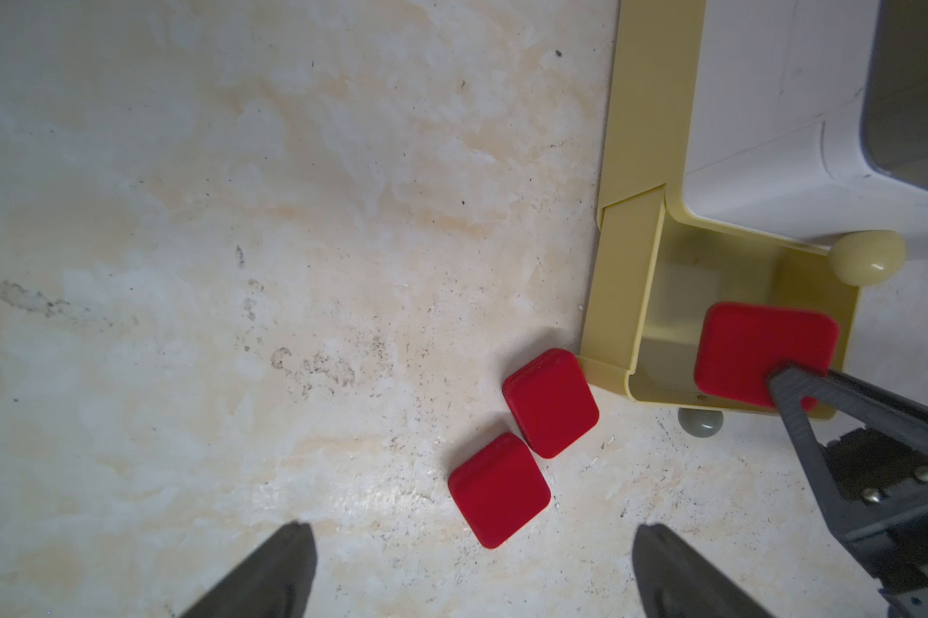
To be in line with the yellow knob, the fingertips should slide 8.2 inches to the right.
Projected onto the approach axis, the distance from the fingertips to the yellow knob comes to 4.7 inches.
